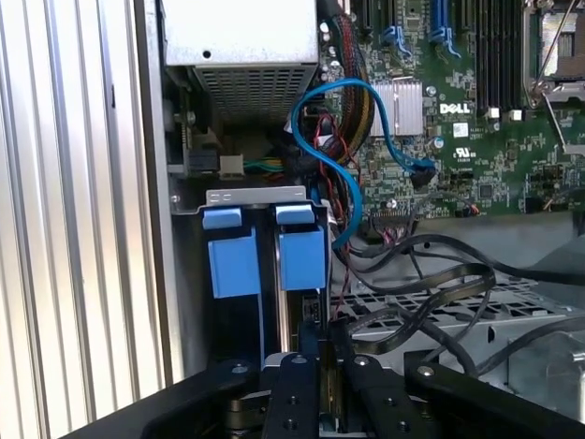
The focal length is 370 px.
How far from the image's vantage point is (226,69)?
0.156 meters

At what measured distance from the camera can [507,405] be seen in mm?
85

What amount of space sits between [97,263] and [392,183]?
25.3cm

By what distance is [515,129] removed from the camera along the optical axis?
1.048 ft

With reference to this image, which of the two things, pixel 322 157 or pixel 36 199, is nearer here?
pixel 322 157

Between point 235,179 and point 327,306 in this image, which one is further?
point 235,179

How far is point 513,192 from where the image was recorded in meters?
0.325

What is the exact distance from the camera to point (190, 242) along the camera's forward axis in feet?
0.575

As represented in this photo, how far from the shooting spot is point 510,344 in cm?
22.9

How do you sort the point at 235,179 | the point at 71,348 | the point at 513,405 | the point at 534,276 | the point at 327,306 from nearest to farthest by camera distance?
the point at 513,405, the point at 327,306, the point at 235,179, the point at 534,276, the point at 71,348

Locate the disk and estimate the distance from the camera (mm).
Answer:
(303, 259), 167 mm

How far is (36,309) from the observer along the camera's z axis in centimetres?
29.9

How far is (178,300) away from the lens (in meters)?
0.155

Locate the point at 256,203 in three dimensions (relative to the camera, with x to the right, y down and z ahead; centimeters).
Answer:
(-1.6, -0.7, 16.6)

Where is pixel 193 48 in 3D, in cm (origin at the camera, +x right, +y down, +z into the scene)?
(-4.0, -6.9, 14.8)

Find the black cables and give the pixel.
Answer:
(431, 285)

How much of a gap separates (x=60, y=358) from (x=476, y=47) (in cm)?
43.4

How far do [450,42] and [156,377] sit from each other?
1.209ft

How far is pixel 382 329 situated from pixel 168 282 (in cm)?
14.6
